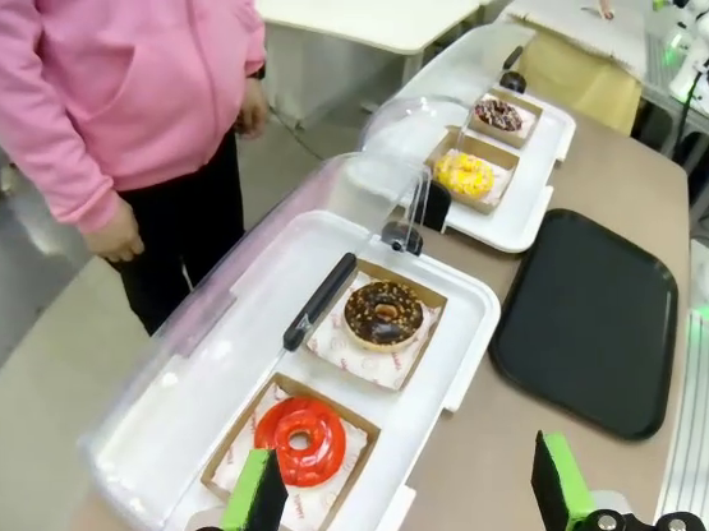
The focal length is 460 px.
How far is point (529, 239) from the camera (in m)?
0.64
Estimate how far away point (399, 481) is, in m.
0.46
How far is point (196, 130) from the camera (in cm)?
65.5
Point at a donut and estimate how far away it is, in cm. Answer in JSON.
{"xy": [308, 466], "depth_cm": 43.0}
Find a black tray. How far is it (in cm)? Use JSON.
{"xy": [585, 331], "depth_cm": 59.5}
